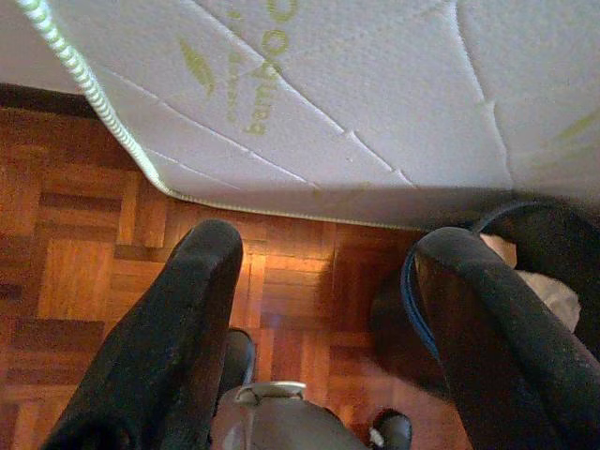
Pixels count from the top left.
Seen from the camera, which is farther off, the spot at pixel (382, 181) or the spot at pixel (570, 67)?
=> the spot at pixel (382, 181)
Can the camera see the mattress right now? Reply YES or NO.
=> YES
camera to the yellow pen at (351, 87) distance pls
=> not in frame
